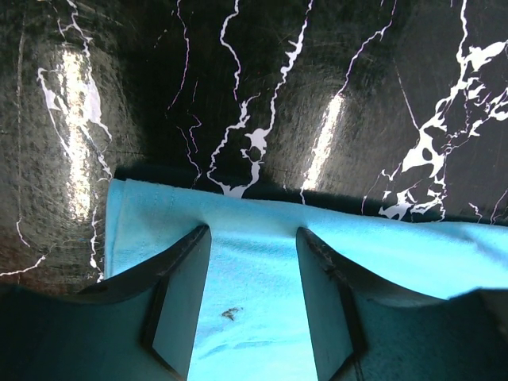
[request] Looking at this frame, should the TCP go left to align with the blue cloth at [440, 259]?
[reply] no
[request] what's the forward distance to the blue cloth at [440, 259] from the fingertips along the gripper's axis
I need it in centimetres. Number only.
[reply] 1.1
